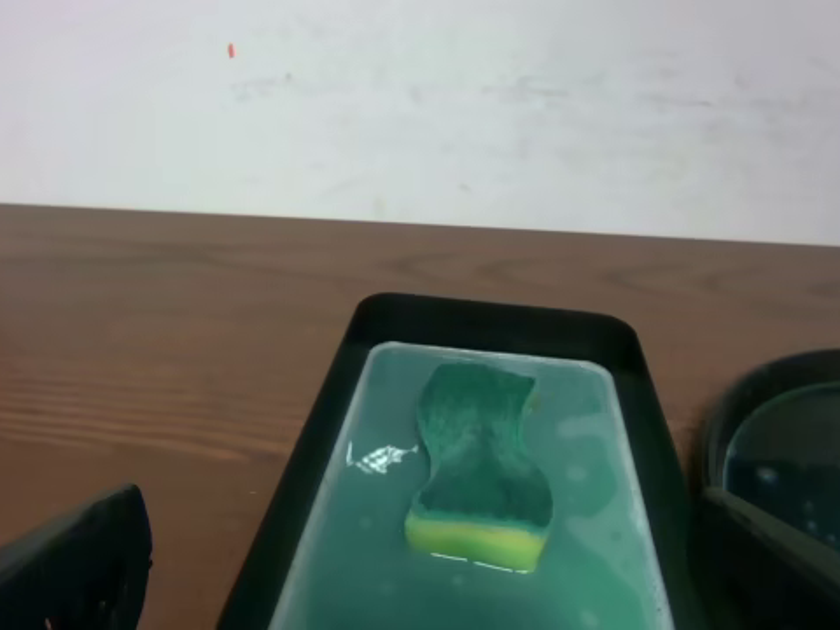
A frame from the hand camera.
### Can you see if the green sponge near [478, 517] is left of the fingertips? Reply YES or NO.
NO

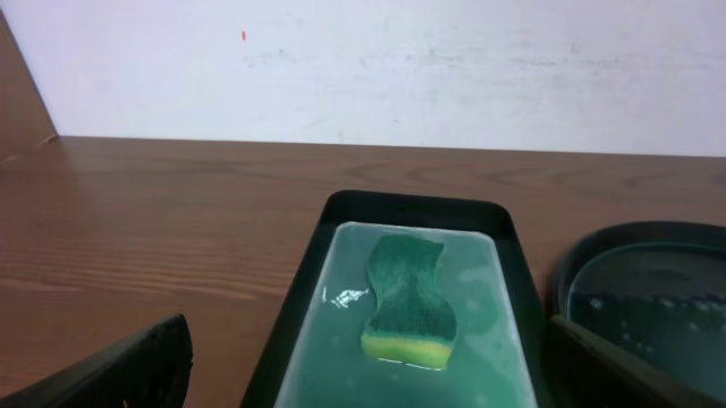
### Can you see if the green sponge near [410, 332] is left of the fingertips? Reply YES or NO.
NO

